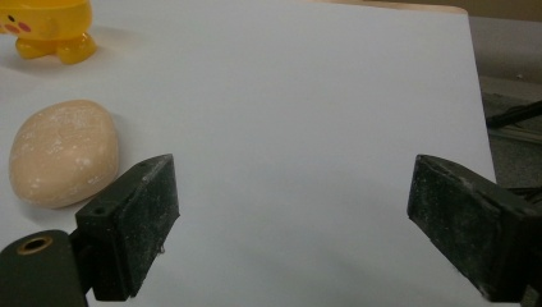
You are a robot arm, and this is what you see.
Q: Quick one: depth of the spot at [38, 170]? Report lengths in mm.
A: In camera coordinates, the spot at [38, 170] has a depth of 144 millimetres.
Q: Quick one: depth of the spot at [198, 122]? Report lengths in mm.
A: In camera coordinates, the spot at [198, 122] has a depth of 205 millimetres.
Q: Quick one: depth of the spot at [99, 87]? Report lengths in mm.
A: In camera coordinates, the spot at [99, 87] has a depth of 253 millimetres.
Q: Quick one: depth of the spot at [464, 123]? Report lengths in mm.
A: In camera coordinates, the spot at [464, 123] has a depth of 186 millimetres.
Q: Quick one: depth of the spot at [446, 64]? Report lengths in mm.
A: In camera coordinates, the spot at [446, 64] has a depth of 243 millimetres.
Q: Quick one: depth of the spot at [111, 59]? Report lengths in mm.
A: In camera coordinates, the spot at [111, 59] has a depth of 297 millimetres.
